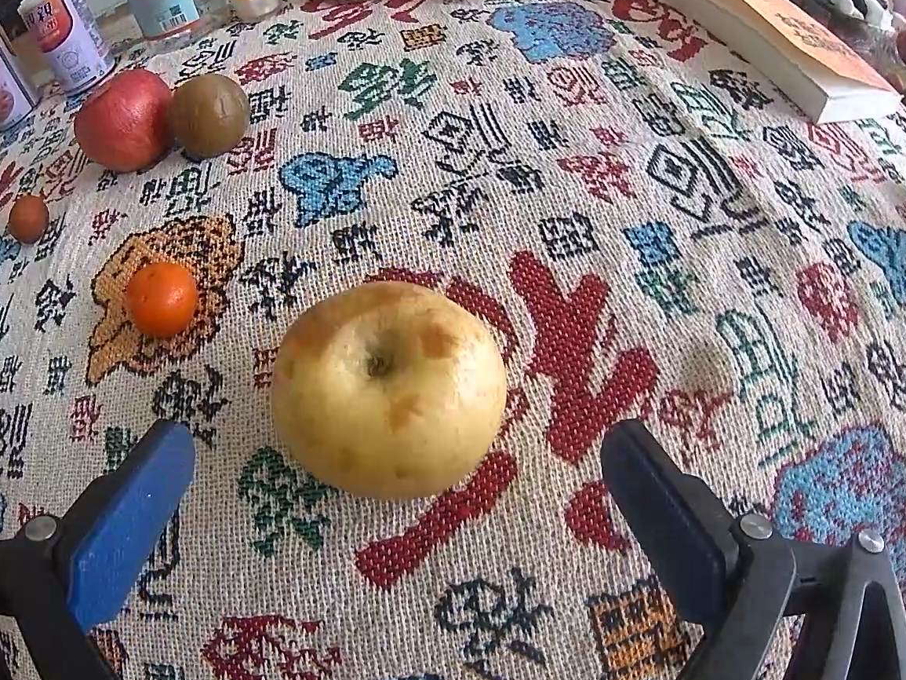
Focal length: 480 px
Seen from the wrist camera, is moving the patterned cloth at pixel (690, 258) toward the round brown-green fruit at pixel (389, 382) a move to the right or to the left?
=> left
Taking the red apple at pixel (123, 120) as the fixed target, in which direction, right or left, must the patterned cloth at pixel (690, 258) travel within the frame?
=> left
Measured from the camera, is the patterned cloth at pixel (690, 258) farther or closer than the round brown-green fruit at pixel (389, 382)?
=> farther
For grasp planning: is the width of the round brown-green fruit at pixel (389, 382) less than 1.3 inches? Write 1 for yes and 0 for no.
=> 0
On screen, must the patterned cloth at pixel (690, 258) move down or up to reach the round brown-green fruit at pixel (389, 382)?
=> down
